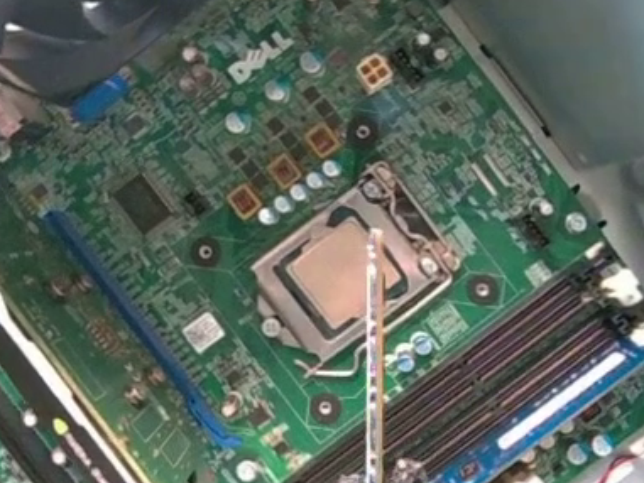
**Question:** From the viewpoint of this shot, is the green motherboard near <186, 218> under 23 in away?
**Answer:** yes

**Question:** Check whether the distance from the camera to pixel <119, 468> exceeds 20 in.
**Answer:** no

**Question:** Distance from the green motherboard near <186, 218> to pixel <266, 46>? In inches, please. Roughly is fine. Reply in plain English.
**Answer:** The estimated distance from the green motherboard near <186, 218> to pixel <266, 46> is 3 in.

